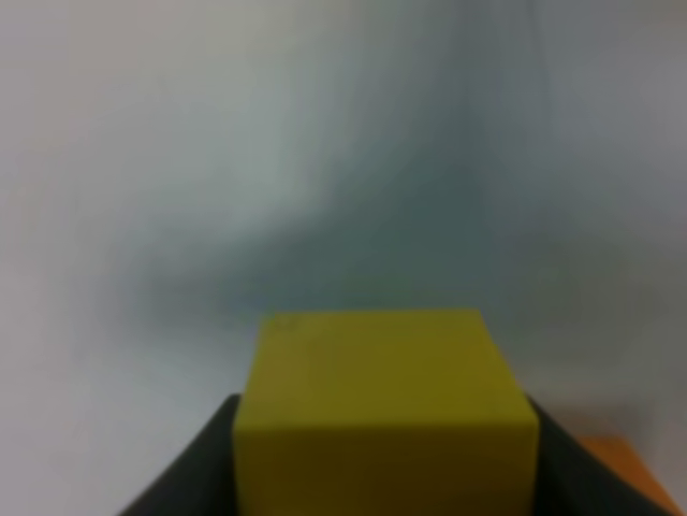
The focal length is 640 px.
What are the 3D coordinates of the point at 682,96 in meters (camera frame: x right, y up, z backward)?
(0.078, 0.038, -0.148)

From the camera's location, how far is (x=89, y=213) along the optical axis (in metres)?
0.163

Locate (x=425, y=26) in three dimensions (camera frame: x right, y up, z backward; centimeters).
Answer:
(1.9, 5.4, -15.0)

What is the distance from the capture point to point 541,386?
0.535 feet

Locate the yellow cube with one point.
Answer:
[381, 409]

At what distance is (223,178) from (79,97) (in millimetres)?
39

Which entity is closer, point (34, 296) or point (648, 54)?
point (648, 54)

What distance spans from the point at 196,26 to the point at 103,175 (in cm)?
4.3

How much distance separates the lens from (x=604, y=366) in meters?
0.161

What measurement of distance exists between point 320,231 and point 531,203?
0.052 metres

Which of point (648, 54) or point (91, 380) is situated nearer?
point (648, 54)

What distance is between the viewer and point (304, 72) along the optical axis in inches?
6.04

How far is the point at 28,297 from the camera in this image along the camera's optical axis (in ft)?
0.553

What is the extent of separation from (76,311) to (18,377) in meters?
0.025

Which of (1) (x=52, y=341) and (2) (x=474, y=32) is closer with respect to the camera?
(2) (x=474, y=32)

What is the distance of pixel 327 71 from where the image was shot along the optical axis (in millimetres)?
153

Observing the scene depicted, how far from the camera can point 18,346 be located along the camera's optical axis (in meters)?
0.171

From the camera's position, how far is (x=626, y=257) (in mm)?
156
